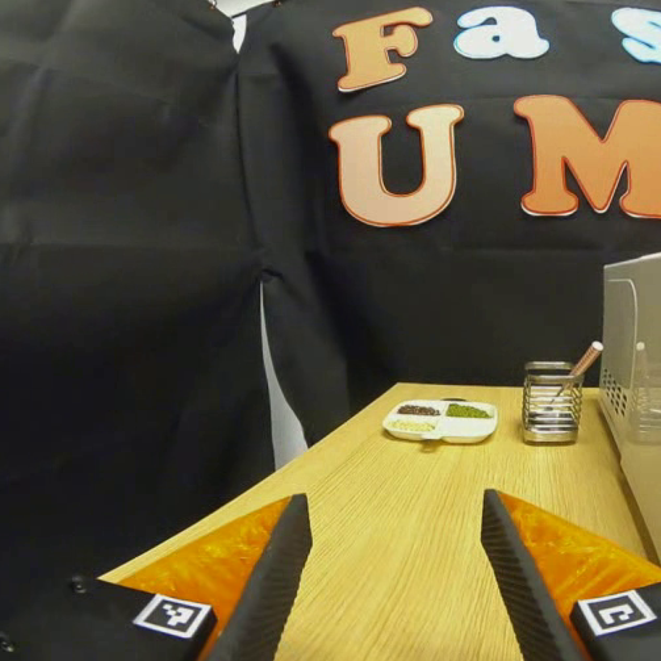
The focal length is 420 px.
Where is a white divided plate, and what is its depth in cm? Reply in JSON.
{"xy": [440, 419], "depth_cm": 58.5}
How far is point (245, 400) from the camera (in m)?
0.938
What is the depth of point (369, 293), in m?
0.970
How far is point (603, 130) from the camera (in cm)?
73.0
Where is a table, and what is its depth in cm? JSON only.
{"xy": [401, 578], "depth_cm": 23.9}
